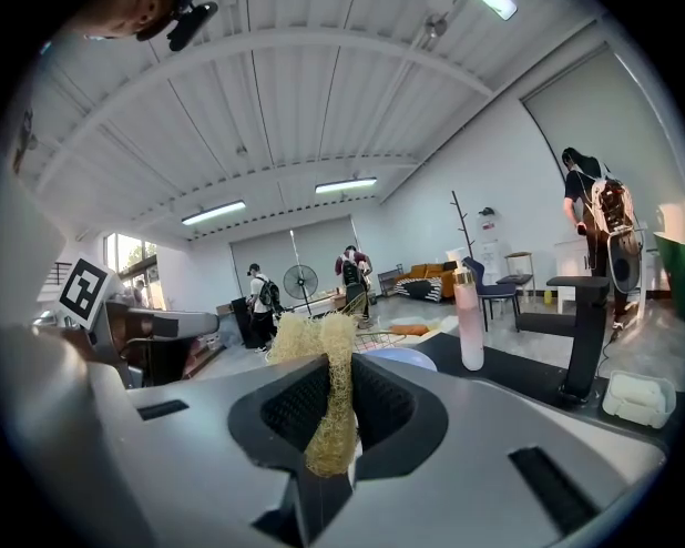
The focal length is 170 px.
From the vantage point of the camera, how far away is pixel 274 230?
412.9cm

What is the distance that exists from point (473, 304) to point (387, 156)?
3377 mm

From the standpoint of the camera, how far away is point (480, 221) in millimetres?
2004

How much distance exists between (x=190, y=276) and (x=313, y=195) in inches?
153.14

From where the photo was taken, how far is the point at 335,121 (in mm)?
1704

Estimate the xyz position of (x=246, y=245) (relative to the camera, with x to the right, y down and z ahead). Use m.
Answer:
(-2.540, -0.748, 4.053)

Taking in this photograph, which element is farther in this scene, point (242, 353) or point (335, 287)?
point (335, 287)

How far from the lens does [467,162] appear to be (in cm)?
202.3

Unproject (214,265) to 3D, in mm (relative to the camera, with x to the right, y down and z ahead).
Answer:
(-3378, -216, 3790)

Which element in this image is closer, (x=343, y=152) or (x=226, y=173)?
(x=226, y=173)

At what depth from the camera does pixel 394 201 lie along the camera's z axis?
416.7 cm

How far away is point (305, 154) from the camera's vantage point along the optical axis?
2225 mm

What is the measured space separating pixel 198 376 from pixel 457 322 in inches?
147.11

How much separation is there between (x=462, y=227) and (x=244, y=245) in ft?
16.249

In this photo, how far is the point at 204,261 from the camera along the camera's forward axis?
3.706 metres

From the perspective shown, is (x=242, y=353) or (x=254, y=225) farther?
(x=254, y=225)

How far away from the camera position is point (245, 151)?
5.702 ft

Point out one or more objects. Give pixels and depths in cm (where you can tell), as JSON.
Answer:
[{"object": "scrubber", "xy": [339, 393]}, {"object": "plate", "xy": [400, 356], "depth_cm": 37.7}]
